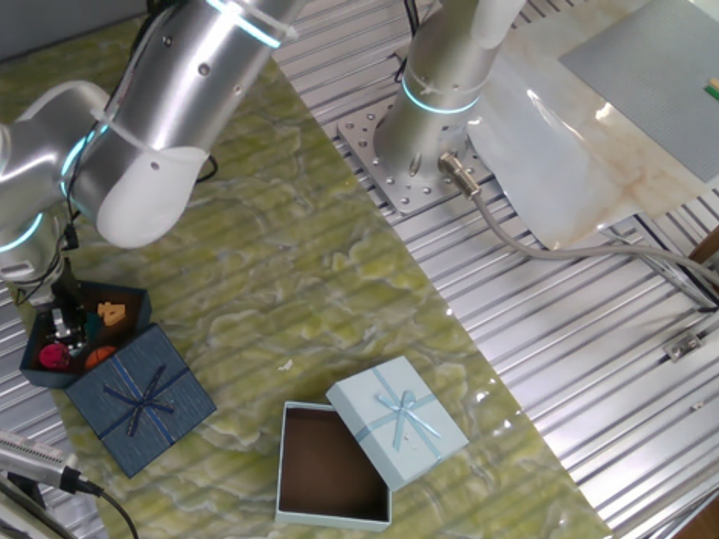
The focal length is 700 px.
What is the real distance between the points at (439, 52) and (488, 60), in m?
0.07
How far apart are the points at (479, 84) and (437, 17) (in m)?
0.13
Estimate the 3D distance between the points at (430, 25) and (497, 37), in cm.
9.4
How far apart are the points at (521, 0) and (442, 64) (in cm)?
13.2
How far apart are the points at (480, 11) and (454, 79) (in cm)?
13.7
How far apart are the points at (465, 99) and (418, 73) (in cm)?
8.4
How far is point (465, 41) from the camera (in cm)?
95.5
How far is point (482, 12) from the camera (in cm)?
89.2
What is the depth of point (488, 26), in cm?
91.7
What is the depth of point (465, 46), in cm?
96.2
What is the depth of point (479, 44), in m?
0.96
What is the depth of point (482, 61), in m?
0.99
